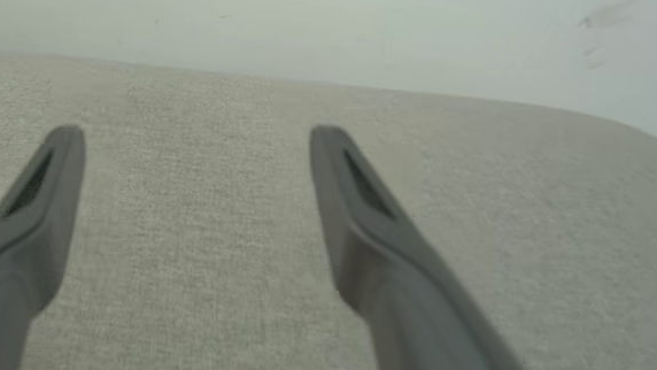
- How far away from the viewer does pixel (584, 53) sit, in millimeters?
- 635 millimeters
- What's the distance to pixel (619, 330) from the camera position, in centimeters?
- 27 centimeters
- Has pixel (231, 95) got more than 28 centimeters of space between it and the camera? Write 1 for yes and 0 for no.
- 1
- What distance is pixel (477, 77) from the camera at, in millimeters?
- 633 millimeters
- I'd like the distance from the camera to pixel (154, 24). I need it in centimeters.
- 54 centimeters
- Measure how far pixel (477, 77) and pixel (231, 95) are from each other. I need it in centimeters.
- 35 centimeters
